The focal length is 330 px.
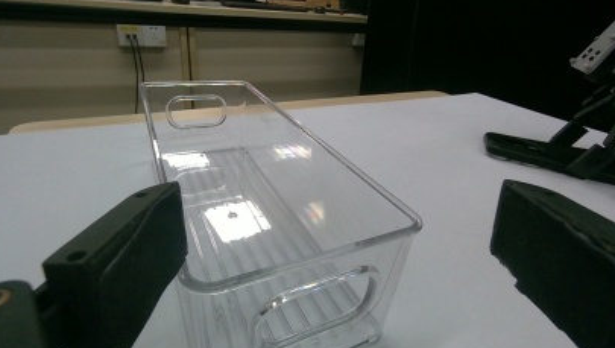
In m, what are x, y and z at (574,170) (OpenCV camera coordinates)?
(0.302, -0.003, 0.371)

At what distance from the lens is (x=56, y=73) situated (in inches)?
46.85

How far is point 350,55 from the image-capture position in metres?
1.97

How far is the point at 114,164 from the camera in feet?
1.03

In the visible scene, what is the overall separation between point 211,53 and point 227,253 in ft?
4.80

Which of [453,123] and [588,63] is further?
[453,123]

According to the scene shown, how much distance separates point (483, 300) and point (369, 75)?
1.48 meters

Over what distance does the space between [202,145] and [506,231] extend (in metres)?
0.31

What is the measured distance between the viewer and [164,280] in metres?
0.08

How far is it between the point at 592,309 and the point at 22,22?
1.52m

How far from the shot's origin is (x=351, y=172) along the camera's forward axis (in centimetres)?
18.3

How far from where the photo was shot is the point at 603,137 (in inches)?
20.12

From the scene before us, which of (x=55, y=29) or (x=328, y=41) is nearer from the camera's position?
(x=55, y=29)

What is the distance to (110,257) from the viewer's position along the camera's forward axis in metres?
0.06

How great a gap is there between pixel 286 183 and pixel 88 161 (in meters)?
0.20

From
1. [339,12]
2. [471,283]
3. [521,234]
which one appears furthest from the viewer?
[339,12]

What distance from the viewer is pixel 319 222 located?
0.776 ft

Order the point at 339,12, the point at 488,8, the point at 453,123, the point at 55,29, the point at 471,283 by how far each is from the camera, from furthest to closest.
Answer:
the point at 339,12 → the point at 488,8 → the point at 55,29 → the point at 453,123 → the point at 471,283

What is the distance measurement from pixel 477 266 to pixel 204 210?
20.9 cm

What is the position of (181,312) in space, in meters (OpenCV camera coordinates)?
(-0.071, 0.078, 0.184)

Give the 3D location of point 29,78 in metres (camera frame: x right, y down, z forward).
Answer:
(-0.986, -0.340, 1.153)

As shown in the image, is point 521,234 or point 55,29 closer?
point 521,234

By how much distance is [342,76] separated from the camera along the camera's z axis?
2007mm
